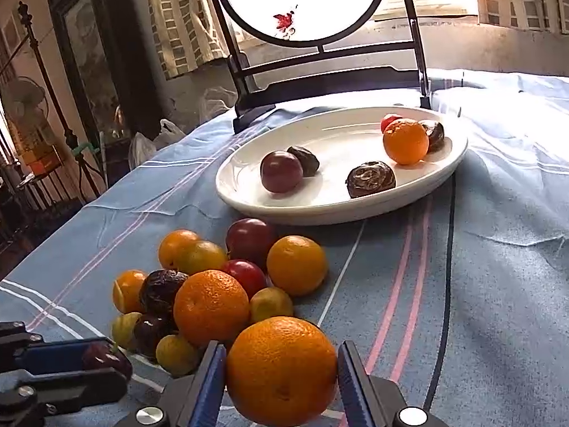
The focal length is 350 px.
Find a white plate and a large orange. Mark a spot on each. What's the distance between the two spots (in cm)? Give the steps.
White plate: pixel (344, 139), depth ≈ 40.5 cm
Large orange: pixel (213, 302), depth ≈ 18.0 cm
Offset across the image ≈ 20.6 cm
Depth offset = 40.5 - 18.0 = 22.5 cm
Straight-line distance = √(offset across the image² + depth offset²) = √(20.6² + 22.5²) = 30.5 cm
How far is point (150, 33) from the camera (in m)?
1.384
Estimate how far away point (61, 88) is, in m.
1.654
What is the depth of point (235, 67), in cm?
59.7
